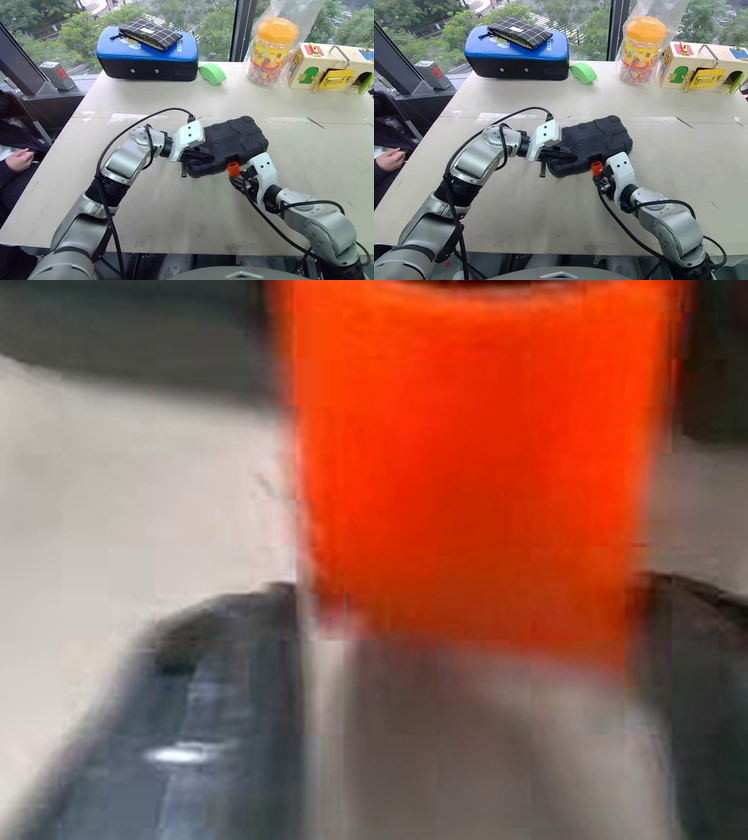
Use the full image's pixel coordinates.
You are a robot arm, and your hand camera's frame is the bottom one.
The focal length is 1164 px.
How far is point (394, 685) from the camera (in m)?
0.111
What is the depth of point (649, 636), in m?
0.091
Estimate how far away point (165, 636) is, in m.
0.086
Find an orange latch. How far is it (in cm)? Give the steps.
Location: (475, 398)
Edge pixels: (290, 404), (667, 425)
Size in the image = √((667 − 290)² + (425 − 404)²) = 378 px
Real size ≈ 2.8 cm
Depth = focal length × real size ÷ size in the image = 1164 × 2.8 ÷ 378 = 8.6 cm
